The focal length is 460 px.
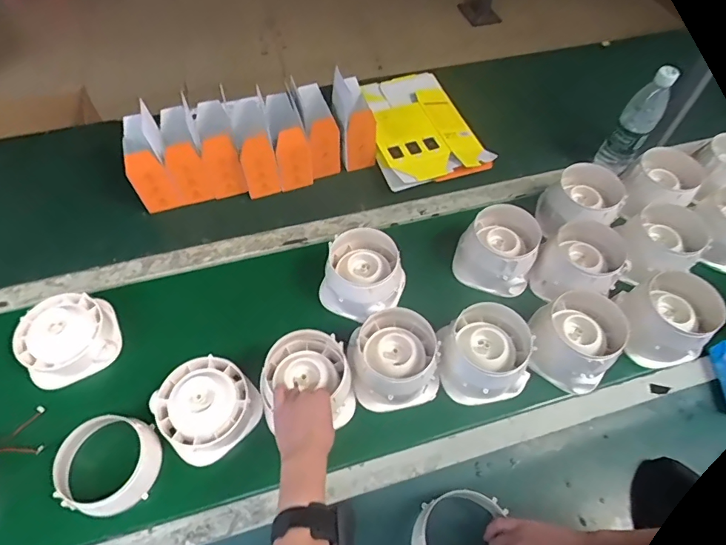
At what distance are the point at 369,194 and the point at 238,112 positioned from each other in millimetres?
287

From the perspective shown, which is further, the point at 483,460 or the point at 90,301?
the point at 90,301

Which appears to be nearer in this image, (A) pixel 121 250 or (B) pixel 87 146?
(A) pixel 121 250

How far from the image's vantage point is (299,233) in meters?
0.856

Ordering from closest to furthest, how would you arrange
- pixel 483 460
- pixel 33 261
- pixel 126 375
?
pixel 483 460 < pixel 126 375 < pixel 33 261

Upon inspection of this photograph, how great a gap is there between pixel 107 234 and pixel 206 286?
0.225m

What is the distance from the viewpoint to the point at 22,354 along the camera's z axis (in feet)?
2.259

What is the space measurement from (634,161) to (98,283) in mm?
1035

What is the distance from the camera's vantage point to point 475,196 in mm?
909

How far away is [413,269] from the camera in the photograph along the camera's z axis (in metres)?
0.838

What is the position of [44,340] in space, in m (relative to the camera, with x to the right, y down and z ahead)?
(-0.485, 0.104, 0.692)

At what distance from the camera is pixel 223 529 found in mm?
600

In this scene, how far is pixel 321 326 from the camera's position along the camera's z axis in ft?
2.551

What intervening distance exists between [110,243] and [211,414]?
0.397 metres

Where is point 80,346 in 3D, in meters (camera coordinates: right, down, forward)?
(-0.428, 0.112, 0.689)

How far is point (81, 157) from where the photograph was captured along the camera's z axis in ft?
3.049

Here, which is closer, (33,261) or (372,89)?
(33,261)

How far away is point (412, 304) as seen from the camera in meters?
0.871

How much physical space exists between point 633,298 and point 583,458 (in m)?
0.266

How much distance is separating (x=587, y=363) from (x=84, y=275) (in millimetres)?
831

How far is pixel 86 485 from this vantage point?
2.087 ft

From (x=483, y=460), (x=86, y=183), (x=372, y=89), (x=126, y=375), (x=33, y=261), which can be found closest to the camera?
(x=483, y=460)

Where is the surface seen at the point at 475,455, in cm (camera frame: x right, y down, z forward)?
(16.2, 26.4, 65.5)
